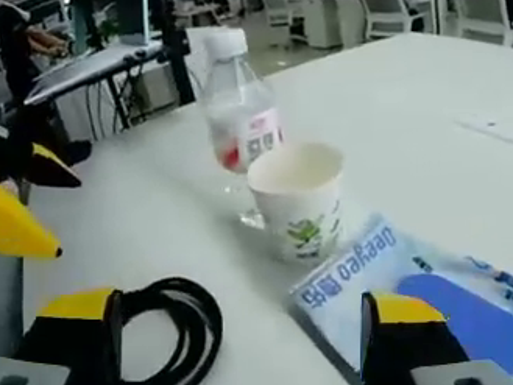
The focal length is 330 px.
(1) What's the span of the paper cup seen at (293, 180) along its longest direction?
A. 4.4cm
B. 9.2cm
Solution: B. 9.2cm
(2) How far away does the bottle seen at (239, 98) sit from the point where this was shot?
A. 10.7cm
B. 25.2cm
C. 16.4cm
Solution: B. 25.2cm
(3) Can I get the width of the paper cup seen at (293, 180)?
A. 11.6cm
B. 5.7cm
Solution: B. 5.7cm
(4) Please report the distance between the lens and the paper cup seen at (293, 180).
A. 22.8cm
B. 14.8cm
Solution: A. 22.8cm
